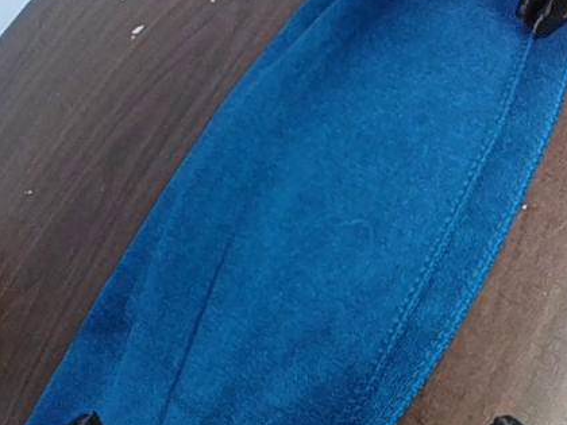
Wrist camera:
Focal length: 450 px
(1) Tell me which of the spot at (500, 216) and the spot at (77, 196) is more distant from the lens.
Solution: Of the spot at (500, 216) and the spot at (77, 196), the one with the larger depth is the spot at (77, 196).
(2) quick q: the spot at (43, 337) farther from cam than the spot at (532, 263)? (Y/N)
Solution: Y
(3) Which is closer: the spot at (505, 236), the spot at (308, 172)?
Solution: When the spot at (505, 236) and the spot at (308, 172) are compared by distance to the camera, the closer is the spot at (505, 236).
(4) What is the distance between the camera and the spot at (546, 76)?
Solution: The spot at (546, 76) has a depth from the camera of 0.187 m.
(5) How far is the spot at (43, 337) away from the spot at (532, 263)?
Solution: The real-world distance between the spot at (43, 337) and the spot at (532, 263) is approximately 0.238 m.
